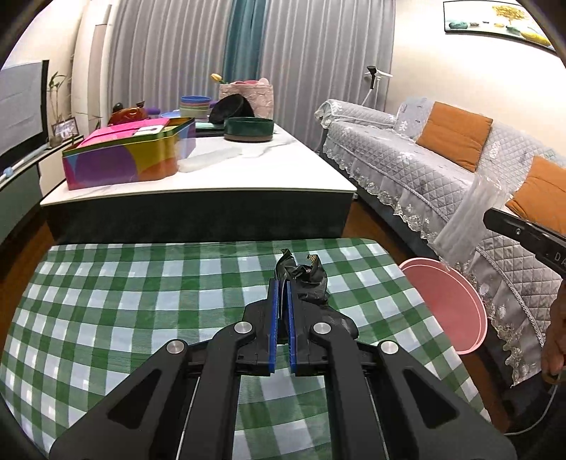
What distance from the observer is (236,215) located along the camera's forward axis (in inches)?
12.52

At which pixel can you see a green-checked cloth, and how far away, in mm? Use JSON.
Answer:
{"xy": [142, 304], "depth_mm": 226}

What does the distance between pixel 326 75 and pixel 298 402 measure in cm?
237.6

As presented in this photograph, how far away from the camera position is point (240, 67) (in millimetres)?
1492

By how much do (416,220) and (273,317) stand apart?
88.5 centimetres

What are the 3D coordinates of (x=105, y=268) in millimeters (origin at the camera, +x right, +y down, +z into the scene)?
(-282, 59, 257)

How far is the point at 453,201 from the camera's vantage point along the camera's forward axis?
1.928 ft

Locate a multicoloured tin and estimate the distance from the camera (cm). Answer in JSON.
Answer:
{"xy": [131, 156], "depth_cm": 25.9}

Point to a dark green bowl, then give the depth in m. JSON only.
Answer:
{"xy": [249, 129], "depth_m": 0.521}

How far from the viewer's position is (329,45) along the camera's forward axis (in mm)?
1550

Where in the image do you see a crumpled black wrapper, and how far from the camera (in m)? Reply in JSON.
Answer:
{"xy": [304, 280], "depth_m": 0.146}

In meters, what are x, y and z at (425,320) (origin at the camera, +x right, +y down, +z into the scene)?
(0.205, 0.129, 0.245)

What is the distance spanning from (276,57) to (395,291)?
215.9cm

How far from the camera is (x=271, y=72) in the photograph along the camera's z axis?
5.441 ft

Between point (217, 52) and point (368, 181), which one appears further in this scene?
point (217, 52)

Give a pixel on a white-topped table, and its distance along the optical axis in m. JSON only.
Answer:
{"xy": [212, 166], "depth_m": 0.355}

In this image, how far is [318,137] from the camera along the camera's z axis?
213.6cm

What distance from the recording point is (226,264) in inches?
12.25

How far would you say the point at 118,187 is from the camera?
0.268 metres

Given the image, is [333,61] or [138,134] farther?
[333,61]

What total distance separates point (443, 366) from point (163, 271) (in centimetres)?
41.1

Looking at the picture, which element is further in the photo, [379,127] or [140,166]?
[379,127]
